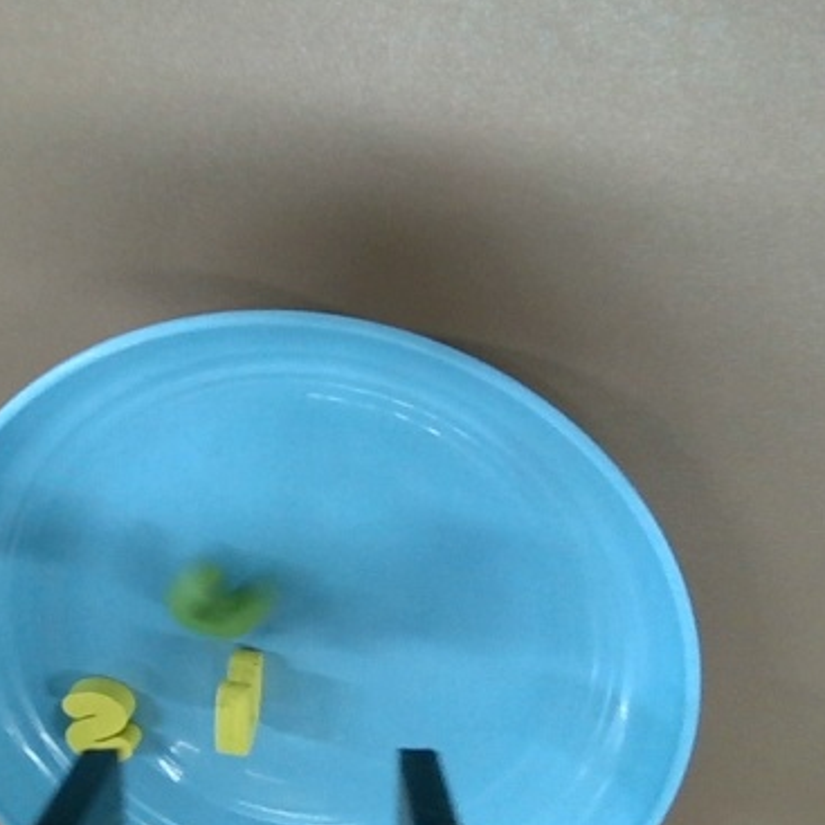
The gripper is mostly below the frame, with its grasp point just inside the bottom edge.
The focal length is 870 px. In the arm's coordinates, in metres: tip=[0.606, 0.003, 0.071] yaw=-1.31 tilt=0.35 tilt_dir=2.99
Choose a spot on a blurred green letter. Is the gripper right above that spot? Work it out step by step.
Blurred green letter: at (216, 592)
Going straight down, the gripper lands at: (312, 590)
Gap right in the picture ≈ -0.026 m
Gap up in the picture ≈ -0.003 m
Picture right, in the arm's axes = (cos(yaw), sin(yaw)) = (cos(-1.31), sin(-1.31)) = (0.258, -0.966)
Picture up, in the arm's axes = (-sin(yaw), cos(yaw)) = (0.966, 0.258)
Move = gap right × picture right + gap up × picture up = -0.026 × (0.258, -0.966) + (-0.003) × (0.966, 0.258) = (-0.010, 0.024) m
Goal = tip + move = (0.606, 0.003) + (-0.010, 0.024) = (0.596, 0.027) m
Length of the move = √((-0.010)² + 0.024²) = 0.026 m
Lined up (within 0.02 m)? 0.026 ≥ 0.02, so no
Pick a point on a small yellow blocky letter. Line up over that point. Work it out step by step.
Small yellow blocky letter: at (241, 704)
Going straight down, the gripper lands at: (312, 590)
Gap right in the picture ≈ -0.016 m
Gap up in the picture ≈ -0.027 m
Picture right, in the arm's axes = (cos(yaw), sin(yaw)) = (cos(-1.31), sin(-1.31)) = (0.258, -0.966)
Picture up, in the arm's axes = (-sin(yaw), cos(yaw)) = (0.966, 0.258)
Move = gap right × picture right + gap up × picture up = -0.016 × (0.258, -0.966) + (-0.027) × (0.966, 0.258) = (-0.030, 0.008) m
Goal = tip + move = (0.606, 0.003) + (-0.030, 0.008) = (0.576, 0.011) m
Length of the move = √((-0.030)² + 0.008²) = 0.031 m
Already lined up (within 0.02 m)? 0.031 ≥ 0.02, so no
